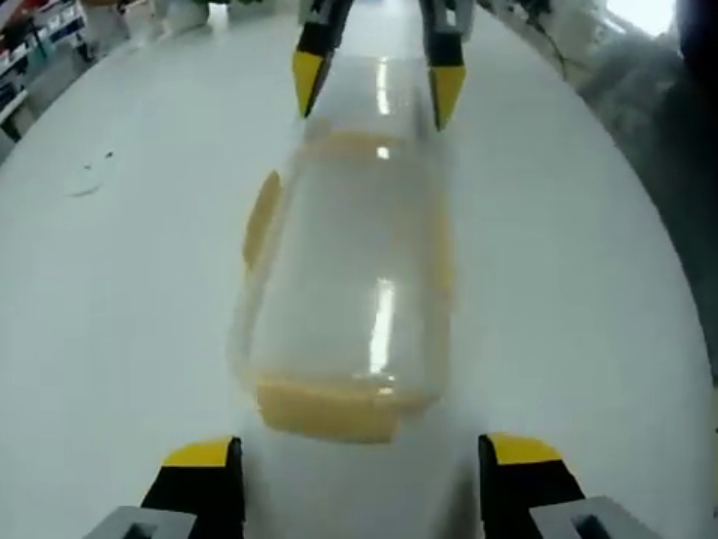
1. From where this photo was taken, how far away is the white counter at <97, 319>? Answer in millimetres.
164
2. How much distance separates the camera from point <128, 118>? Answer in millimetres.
304
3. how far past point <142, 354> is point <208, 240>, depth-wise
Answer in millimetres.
40
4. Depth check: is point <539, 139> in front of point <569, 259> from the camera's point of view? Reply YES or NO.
NO.
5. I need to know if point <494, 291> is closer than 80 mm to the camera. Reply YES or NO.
NO.
